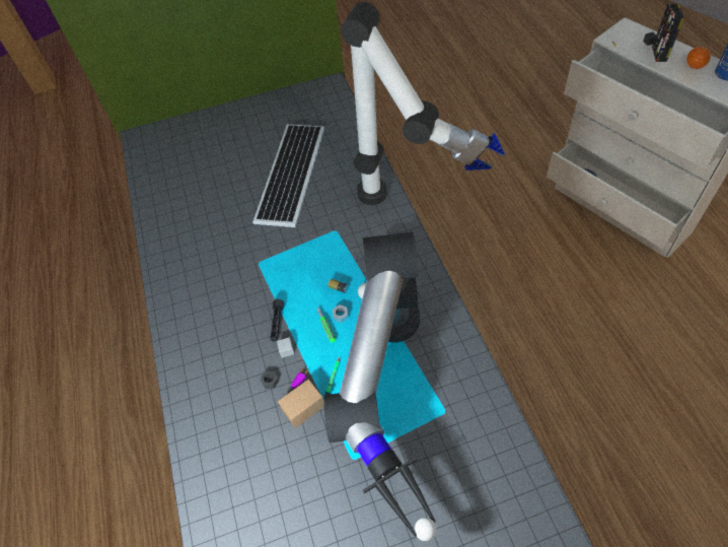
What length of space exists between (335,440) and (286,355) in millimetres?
317

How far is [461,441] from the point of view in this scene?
1.36 meters

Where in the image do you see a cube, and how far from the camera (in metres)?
(285, 347), 1.501 metres

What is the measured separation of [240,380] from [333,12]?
4.150 feet

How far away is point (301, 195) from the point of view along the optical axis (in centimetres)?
182.7

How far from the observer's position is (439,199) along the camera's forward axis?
2.80 m

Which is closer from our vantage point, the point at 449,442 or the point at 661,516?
the point at 449,442

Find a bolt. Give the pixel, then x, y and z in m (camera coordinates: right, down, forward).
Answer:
[276,319], at (-0.230, 0.120, 1.562)

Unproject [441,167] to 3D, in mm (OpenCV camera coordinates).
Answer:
(382, -519, 2918)

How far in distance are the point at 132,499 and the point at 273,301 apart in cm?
104.3

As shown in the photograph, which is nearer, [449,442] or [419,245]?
[449,442]

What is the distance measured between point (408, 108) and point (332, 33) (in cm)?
84.4

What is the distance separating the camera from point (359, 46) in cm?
136.2

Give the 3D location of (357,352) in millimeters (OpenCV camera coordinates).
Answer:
(-14, 171, 1278)

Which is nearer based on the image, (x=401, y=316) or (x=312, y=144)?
(x=401, y=316)

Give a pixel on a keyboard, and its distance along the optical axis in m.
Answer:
(289, 177), 1.872 m

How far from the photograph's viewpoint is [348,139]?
77.85 inches

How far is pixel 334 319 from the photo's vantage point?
156.9cm

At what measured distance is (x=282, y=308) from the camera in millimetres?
1593

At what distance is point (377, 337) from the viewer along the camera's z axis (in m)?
1.28

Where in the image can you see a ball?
[425,529]
